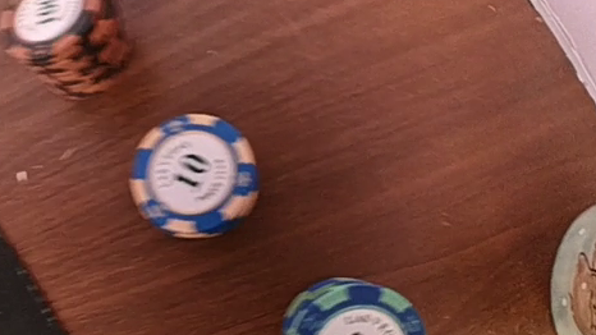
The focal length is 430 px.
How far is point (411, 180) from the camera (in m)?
0.157
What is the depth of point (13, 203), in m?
0.158
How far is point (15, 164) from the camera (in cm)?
16.3
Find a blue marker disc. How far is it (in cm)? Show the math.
Position in the image: (195, 180)
Edge pixels: (132, 175), (257, 175)
Apparent size = 257 - 132 = 125 px
Real size ≈ 4.2 cm
Depth = focal length * real size / apparent size = 430 * 4.2 / 125 = 14.4 cm
